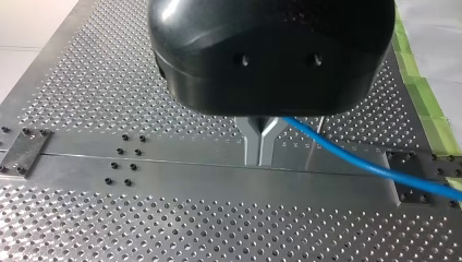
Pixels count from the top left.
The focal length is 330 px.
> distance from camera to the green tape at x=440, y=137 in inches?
23.4 inches
